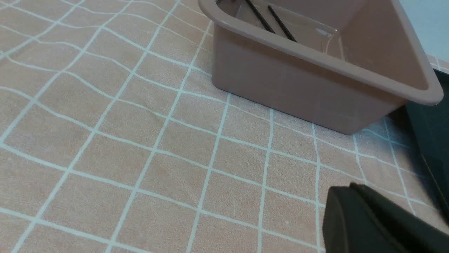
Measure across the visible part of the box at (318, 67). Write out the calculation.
Actual span ~ 21.0 cm
Opposite edges: (212, 67), (431, 67)
Apparent span = 431 - 212 = 219 px
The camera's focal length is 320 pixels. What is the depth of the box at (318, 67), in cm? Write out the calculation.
Distance from the camera = focal length * actual span / apparent span = 320 * 21.0 / 219 = 30.7 cm
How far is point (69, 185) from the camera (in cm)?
21.2
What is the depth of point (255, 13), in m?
0.457
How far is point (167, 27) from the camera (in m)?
0.363
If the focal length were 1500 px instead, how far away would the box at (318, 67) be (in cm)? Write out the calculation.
Distance from the camera = focal length * actual span / apparent span = 1500 * 21.0 / 219 = 143.8 cm
